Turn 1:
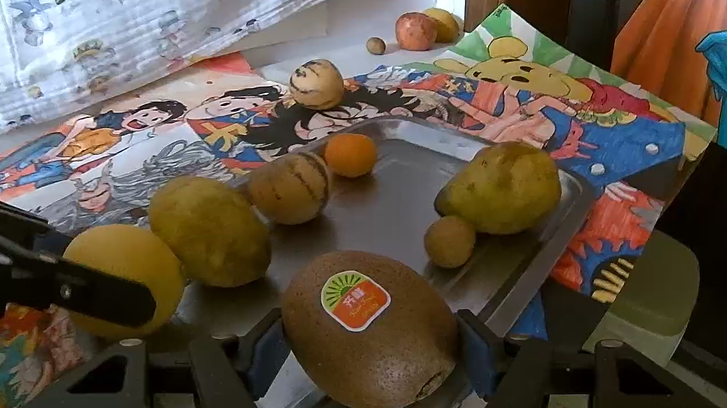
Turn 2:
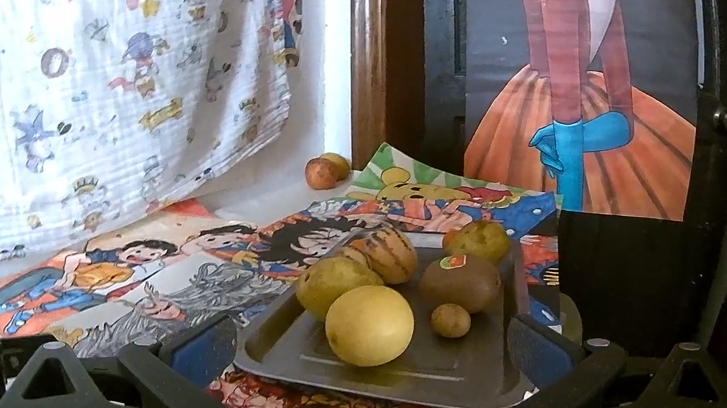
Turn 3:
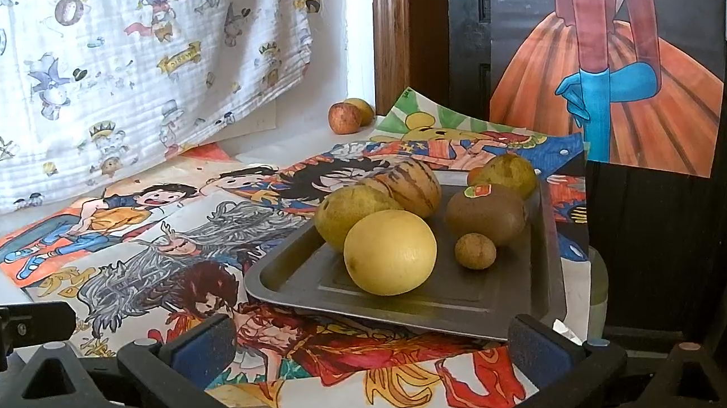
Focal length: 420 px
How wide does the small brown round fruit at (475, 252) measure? 30mm
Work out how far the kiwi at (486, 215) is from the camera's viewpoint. 299mm
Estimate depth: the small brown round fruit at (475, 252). 286mm
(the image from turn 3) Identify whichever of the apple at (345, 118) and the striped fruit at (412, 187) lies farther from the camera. The apple
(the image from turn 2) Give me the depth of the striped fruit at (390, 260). 379mm
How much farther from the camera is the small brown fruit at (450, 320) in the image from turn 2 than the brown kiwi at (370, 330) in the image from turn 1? 181mm
